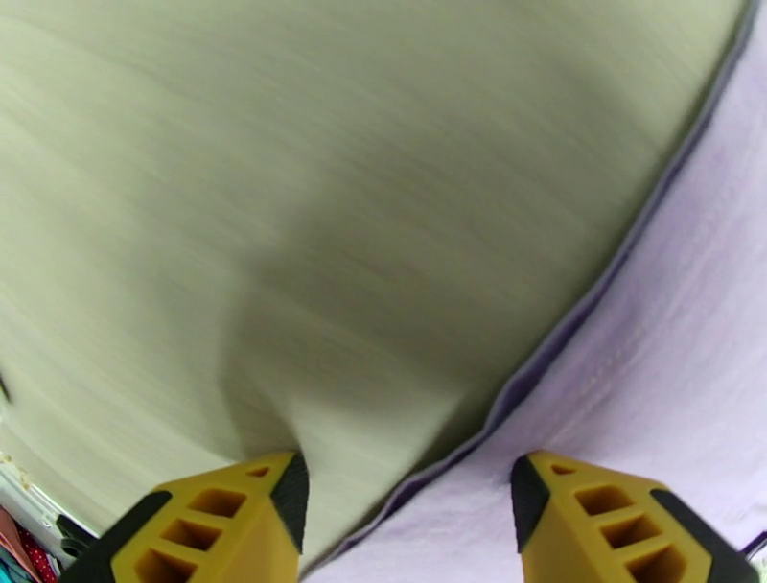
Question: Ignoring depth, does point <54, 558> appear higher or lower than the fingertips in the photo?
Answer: Point <54, 558> is lower in the photo.

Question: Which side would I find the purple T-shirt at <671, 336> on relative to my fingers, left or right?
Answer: Should be right.

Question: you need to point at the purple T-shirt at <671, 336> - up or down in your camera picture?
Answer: In the picture, up.

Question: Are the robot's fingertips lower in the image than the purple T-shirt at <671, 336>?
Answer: Yes.

